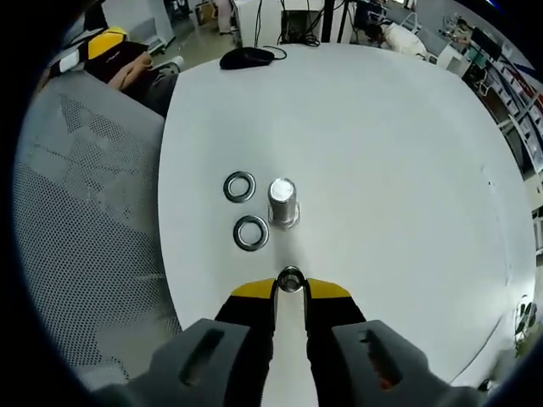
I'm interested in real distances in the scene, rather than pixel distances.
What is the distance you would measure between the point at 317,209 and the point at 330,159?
2.51 inches

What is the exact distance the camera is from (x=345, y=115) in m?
0.228

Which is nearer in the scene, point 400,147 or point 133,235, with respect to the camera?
point 133,235

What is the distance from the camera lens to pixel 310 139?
214 millimetres

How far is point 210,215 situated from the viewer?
18.5 cm

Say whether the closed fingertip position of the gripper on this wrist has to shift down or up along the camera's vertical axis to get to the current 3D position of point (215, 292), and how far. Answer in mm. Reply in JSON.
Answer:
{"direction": "down", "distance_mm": 39}

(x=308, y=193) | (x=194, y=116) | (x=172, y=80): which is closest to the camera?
(x=308, y=193)

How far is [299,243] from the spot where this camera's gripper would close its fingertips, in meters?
0.049

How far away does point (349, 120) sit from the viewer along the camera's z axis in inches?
8.86

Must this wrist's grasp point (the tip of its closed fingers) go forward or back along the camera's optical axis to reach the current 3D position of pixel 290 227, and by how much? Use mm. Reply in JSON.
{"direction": "forward", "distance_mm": 48}

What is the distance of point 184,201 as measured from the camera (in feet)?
0.629

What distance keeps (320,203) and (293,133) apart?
0.098 m

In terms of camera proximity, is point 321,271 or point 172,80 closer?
point 321,271

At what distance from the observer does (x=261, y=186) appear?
195 mm

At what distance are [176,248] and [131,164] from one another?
0.145 m

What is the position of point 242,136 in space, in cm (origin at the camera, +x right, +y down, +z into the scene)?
(-5.3, -8.6, 21.9)

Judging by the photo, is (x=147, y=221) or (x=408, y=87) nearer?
(x=147, y=221)

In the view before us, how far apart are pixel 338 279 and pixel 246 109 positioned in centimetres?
25.2

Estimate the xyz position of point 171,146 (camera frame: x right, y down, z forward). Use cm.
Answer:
(-16.7, -8.4, 22.2)

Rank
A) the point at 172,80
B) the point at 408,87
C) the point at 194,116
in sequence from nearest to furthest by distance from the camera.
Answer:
the point at 194,116, the point at 408,87, the point at 172,80

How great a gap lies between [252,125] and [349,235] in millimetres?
185

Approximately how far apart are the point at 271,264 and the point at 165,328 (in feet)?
0.569

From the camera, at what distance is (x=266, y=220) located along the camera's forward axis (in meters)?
0.182

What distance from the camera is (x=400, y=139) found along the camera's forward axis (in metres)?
0.216

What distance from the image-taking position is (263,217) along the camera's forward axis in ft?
0.602

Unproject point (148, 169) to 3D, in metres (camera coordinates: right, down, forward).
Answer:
(-0.206, -0.050, 0.212)

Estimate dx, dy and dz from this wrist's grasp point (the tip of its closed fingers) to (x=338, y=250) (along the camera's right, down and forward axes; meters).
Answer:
(0.044, -0.007, 0.043)
